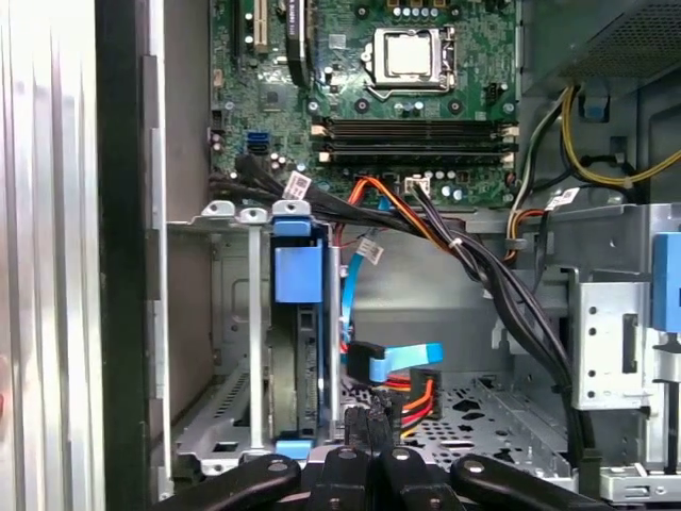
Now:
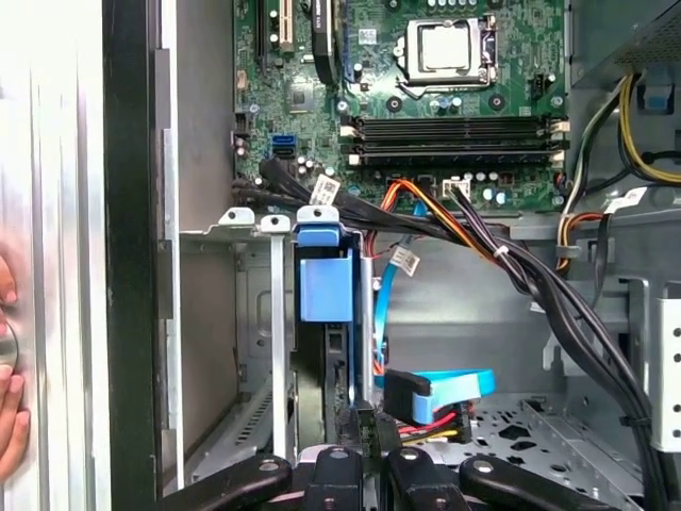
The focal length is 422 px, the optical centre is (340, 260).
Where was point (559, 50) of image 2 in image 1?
[511, 61]
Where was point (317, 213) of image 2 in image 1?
[291, 207]
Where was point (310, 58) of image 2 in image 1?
[283, 59]
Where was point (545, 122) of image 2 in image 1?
[497, 127]
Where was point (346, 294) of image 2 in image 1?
[316, 279]
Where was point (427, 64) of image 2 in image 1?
[392, 69]
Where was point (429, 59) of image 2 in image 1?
[394, 64]
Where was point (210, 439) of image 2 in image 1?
[189, 414]
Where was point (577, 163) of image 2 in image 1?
[525, 164]
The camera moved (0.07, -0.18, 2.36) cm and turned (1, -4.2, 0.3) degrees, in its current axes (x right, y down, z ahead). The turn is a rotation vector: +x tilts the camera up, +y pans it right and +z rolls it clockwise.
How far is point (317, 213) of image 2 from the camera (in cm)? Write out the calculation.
In image 1: (291, 207)
Lens distortion: small
With the camera's turn undone = (291, 207) rotated by (-1, 4.2, -0.3) degrees = (322, 215)
Disparity in x = 322 - 317 = 5 px, too small to triangulate
Estimated depth: about 17.6 cm
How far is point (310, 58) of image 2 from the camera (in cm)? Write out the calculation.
In image 1: (283, 59)
Lens distortion: small
With the camera's turn undone = (283, 59) rotated by (-1, 4.2, -0.3) degrees = (314, 70)
Disparity in y = 70 - 58 = 12 px
Pixels from centre = 70 - 260 = -190 px
Depth = (focal length * move down - pixels from centre * move ahead) / disparity = (422 * (-0.18) - (-190) * 2.36) / 12 = (-75.96 - (-448.4)) / 12 = 372.44 / 12 = 31.0 cm
